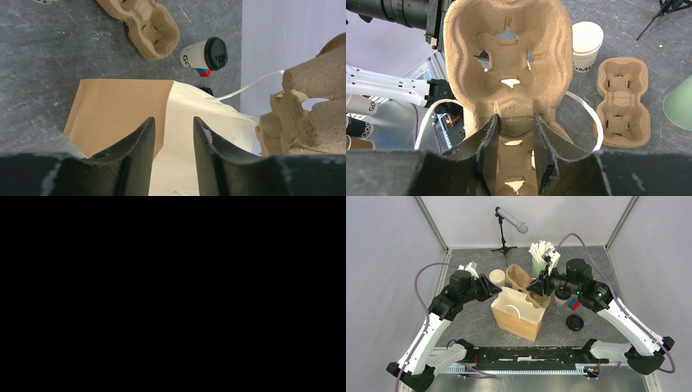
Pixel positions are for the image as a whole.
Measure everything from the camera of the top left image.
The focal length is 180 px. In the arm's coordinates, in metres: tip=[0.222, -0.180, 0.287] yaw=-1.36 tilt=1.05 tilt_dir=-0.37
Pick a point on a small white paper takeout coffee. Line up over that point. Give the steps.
Small white paper takeout coffee: pixel (202, 55)
Going straight down, the gripper lands at: (78, 101)
Offset right in the picture ≈ 0.272 m
Offset up in the picture ≈ 0.109 m
Picture right, in the arm's axes = (cos(yaw), sin(yaw)) = (cos(-1.36), sin(-1.36)) = (0.209, -0.978)
Picture up, in the arm's axes = (-sin(yaw), cos(yaw)) = (0.978, 0.209)
Move = offset right × picture right + offset up × picture up = 0.272 × (0.209, -0.978) + 0.109 × (0.978, 0.209) = (0.163, -0.243) m
Goal = tip + move = (0.222, -0.180) + (0.163, -0.243) = (0.385, -0.423) m
Distance to move = √(0.163² + (-0.243)²) = 0.293 m
Lined up before moving (within 0.02 m)? 0.293 ≥ 0.02, so no
